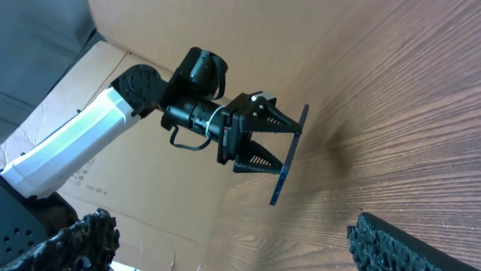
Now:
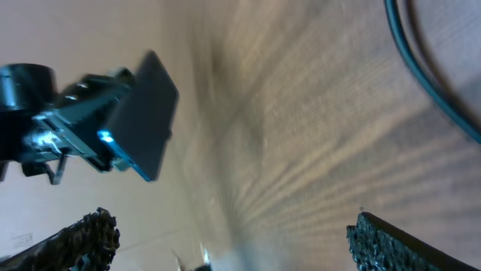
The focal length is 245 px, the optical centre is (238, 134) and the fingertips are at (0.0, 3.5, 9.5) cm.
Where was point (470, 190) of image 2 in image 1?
out of view
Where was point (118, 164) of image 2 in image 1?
[237, 166]
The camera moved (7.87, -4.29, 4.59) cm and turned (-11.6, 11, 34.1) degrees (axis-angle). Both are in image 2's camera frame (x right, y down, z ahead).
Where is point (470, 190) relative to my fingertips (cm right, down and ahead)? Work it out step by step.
Same point in image 1: out of view, so can't triangulate
Depth by eye: about 10.3 cm
Right of the camera: about 9.9 cm
Down from the camera: about 2.4 cm
Offset = (right, down, depth) - fingertips = (9.9, 2.4, 10.3) - (0.0, 3.5, 9.5) = (9.9, -1.1, 0.8) cm
Between the fingers? no
